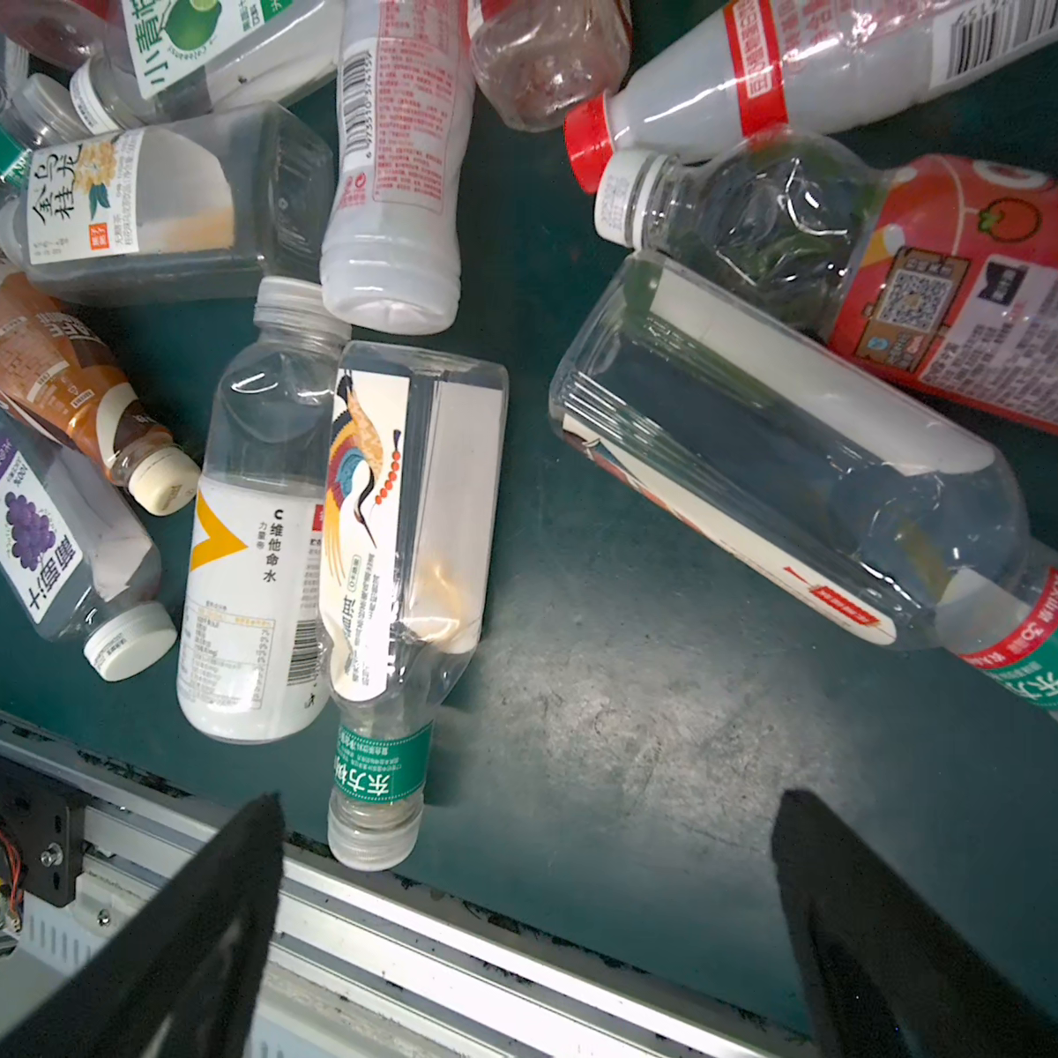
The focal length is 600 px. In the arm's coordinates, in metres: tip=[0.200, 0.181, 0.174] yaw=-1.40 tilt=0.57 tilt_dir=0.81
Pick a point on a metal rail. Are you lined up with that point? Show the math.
Metal rail: at (400, 917)
Going straight down, the gripper lands at: (653, 612)
Gap right in the picture ≈ -0.123 m
Gap up in the picture ≈ -0.152 m
Picture right, in the arm's axes = (cos(yaw), sin(yaw)) = (cos(-1.40), sin(-1.40)) = (0.170, -0.985)
Picture up, in the arm's axes = (-sin(yaw), cos(yaw)) = (0.985, 0.170)
Move = gap right × picture right + gap up × picture up = -0.123 × (0.170, -0.985) + (-0.152) × (0.985, 0.170) = (-0.171, 0.095) m
Target = tip + move = (0.200, 0.181) + (-0.171, 0.095) = (0.029, 0.276) m
Length of the move = √((-0.171)² + 0.095²) = 0.196 m
Lined up (within 0.02 m)? 0.196 ≥ 0.02, so no
